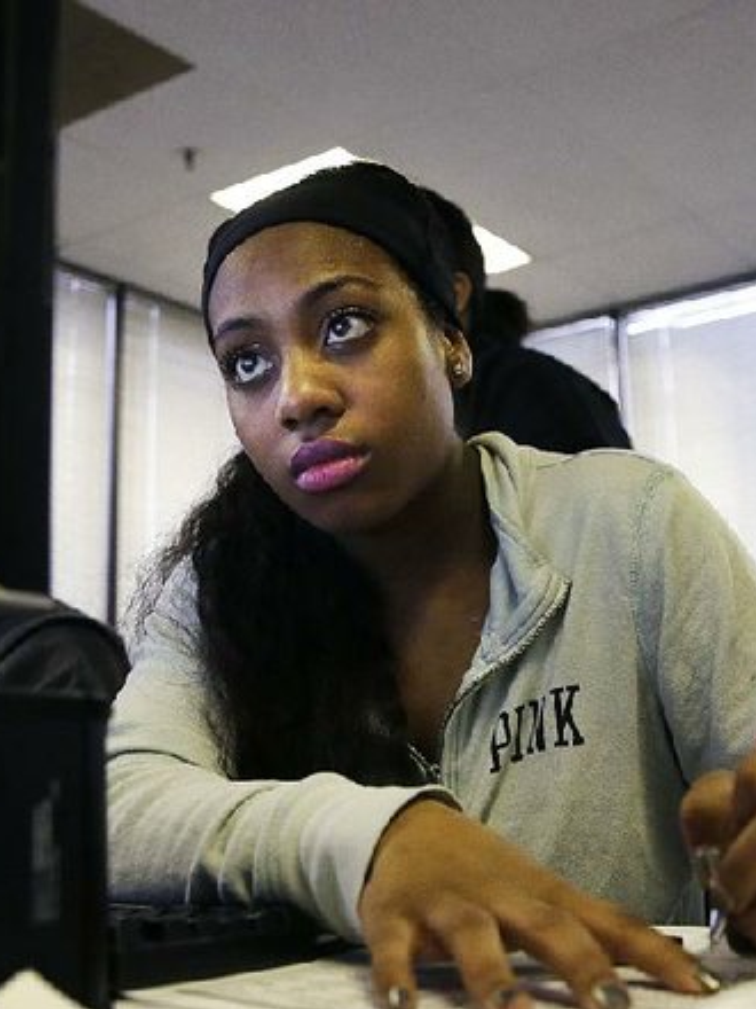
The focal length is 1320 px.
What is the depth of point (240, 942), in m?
0.65
